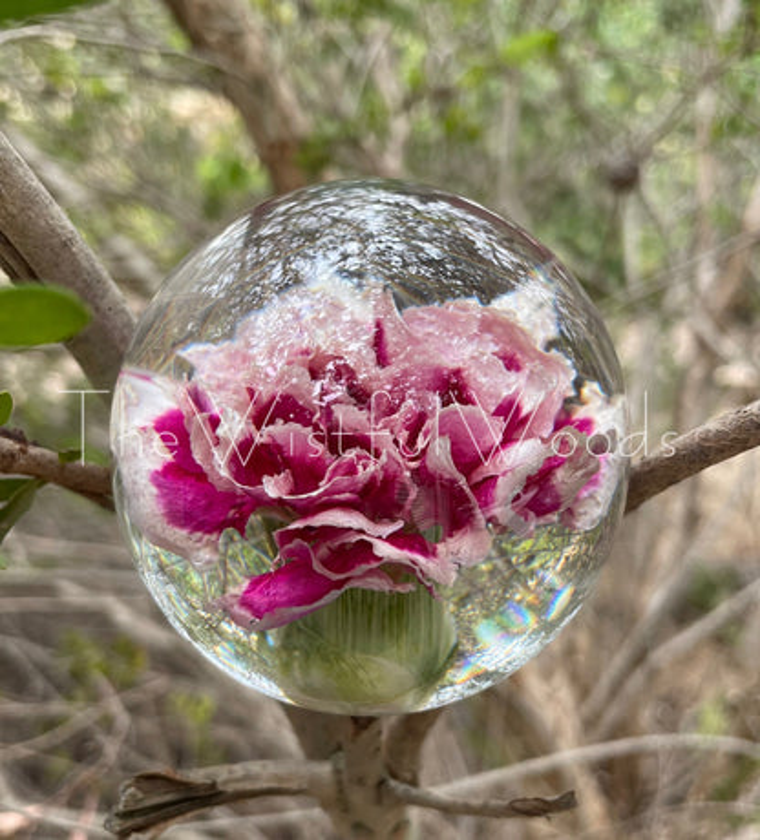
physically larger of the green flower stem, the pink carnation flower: pink carnation flower
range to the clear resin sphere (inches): 8.1
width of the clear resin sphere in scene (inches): 3.1
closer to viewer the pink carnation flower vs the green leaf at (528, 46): pink carnation flower
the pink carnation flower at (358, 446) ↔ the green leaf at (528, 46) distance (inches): 10.9
